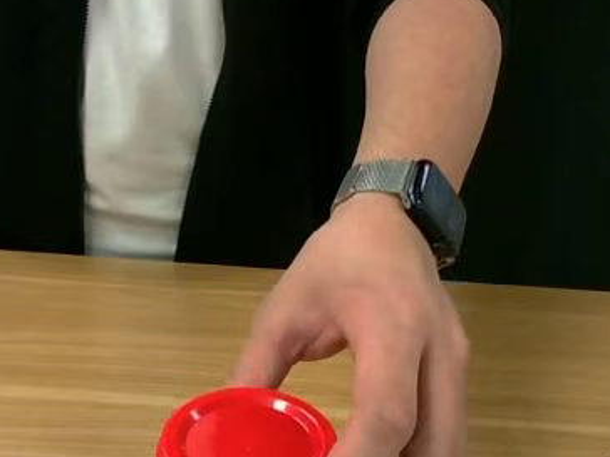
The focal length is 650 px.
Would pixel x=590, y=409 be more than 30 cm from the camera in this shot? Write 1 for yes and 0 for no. 1
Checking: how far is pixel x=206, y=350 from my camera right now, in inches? 19.2 in.
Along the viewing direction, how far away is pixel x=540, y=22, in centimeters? 75.8 cm.
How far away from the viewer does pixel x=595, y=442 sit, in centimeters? 42.0 cm.
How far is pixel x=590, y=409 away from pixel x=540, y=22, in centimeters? 47.2 cm.
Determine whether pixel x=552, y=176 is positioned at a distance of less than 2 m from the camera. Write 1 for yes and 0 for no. 1
